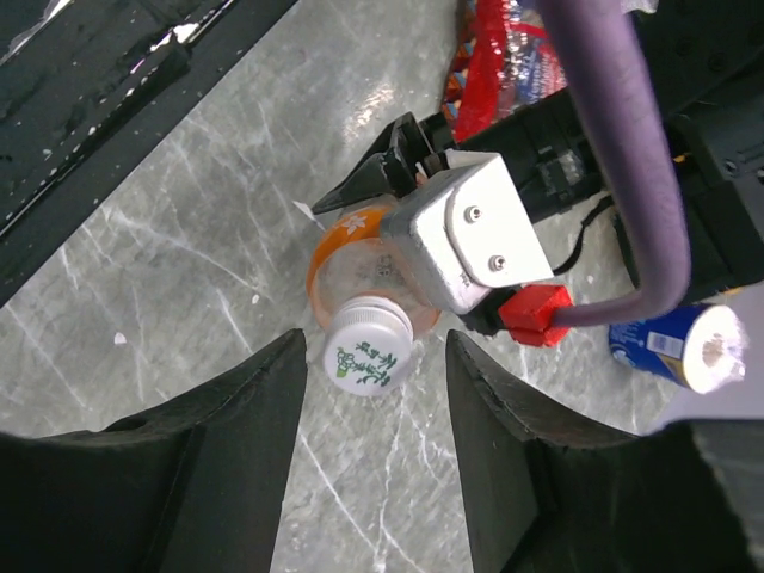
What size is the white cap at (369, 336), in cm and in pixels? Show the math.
Physical size ~ 3.4 cm
Endpoints: (361, 394), (376, 296)
Size in the image = sqrt((376 - 361)**2 + (394 - 296)**2) = 99 px
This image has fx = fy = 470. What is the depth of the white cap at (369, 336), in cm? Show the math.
Distance from the camera = focal length * physical size / size in the image = 470 * 3.4 / 99 = 16.1 cm
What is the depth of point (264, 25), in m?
0.370
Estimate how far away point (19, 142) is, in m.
0.313
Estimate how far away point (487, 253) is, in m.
0.161
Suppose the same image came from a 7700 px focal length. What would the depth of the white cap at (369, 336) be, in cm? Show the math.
Distance from the camera = focal length * physical size / size in the image = 7700 * 3.4 / 99 = 264.4 cm
